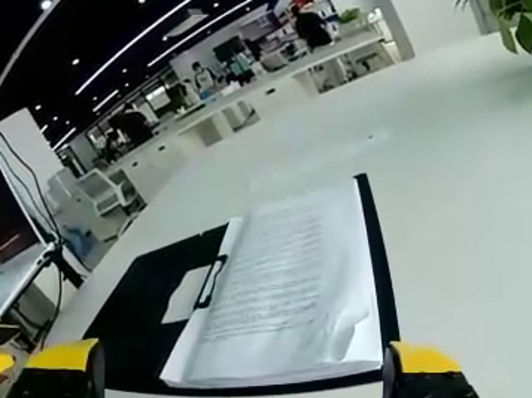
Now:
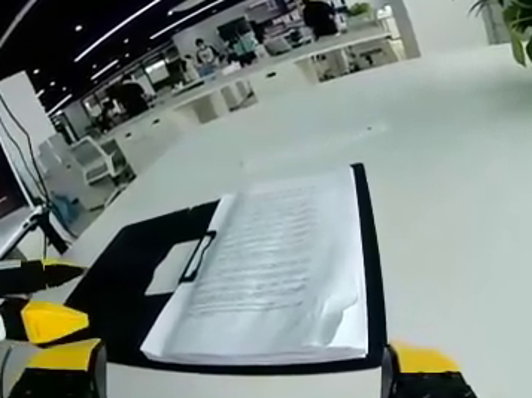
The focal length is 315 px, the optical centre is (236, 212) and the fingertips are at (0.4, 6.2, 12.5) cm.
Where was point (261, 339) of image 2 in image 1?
[276, 359]
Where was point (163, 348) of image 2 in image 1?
[182, 374]
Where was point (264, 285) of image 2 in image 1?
[277, 305]
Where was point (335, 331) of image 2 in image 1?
[347, 346]
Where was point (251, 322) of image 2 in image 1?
[265, 343]
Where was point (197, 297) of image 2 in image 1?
[212, 322]
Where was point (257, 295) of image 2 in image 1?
[270, 316]
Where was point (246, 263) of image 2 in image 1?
[258, 284]
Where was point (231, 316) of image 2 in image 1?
[246, 339]
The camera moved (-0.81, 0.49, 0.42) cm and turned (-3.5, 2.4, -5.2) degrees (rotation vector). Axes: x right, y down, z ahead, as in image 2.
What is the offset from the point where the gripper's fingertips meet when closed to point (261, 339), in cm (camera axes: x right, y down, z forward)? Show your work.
Same point in image 1: (276, 359)
Lens distortion: large, but it has little effect on this depth
Without the rotation = (276, 359) rotated by (3.5, -2.4, 5.2) degrees = (250, 338)
Parallax in x = 250 - 261 = -11 px
Pixels from centre = 250 - 236 = 14 px
Depth = (focal length * move right - pixels from centre * move ahead) / parallax = (315 * (-0.81) - 14 * 0.42) / (-11) = (-255.15 - 5.88) / (-11) = -261.03 / (-11) = 23.7 cm
Right of the camera: about 2.0 cm
Down from the camera: about 10.2 cm
From the fingertips = (right, down, depth) - fingertips = (2.0, 10.2, 23.7) - (0.4, 6.2, 12.5) = (1.6, 4.0, 11.2) cm
Between the fingers? no
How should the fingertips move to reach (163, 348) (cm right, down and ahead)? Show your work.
Same point in image 1: (182, 374)
Lens distortion: too large to triangulate
Estimated depth: about 28.5 cm
Right of the camera: about -7.3 cm
Down from the camera: about 13.5 cm
From the fingertips = (right, down, depth) - fingertips = (-7.3, 13.5, 28.5) - (0.4, 6.2, 12.5) = (-7.7, 7.3, 16.0) cm
Between the fingers? no
